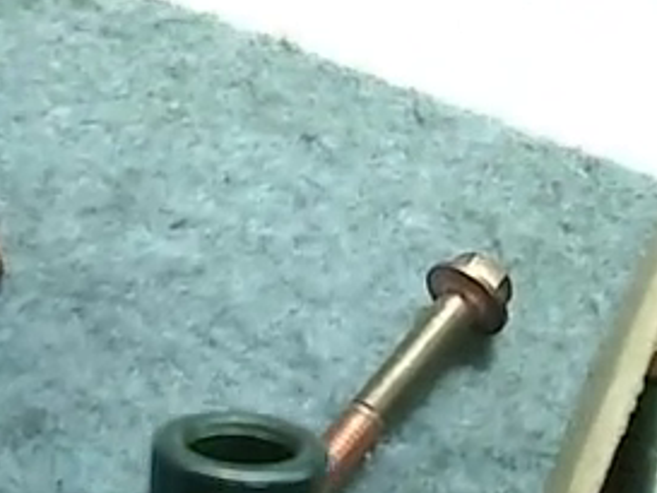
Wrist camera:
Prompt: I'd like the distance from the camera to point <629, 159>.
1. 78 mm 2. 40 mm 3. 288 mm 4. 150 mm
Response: 3

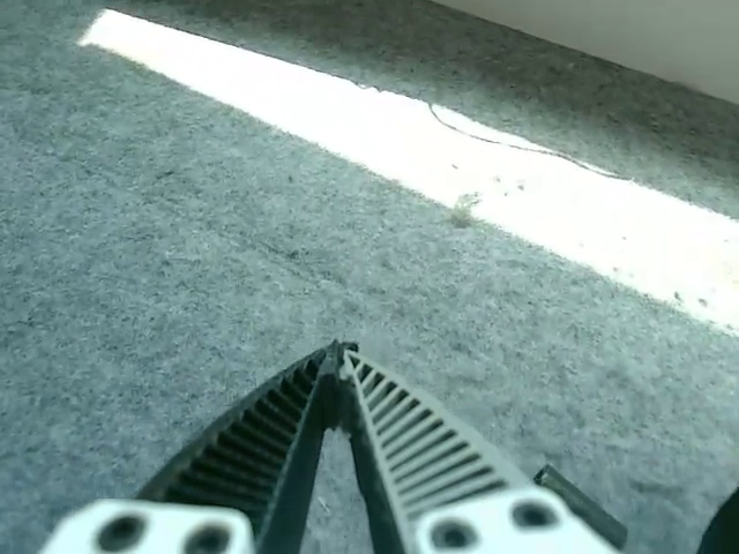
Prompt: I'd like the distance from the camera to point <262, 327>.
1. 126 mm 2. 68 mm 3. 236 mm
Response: 3

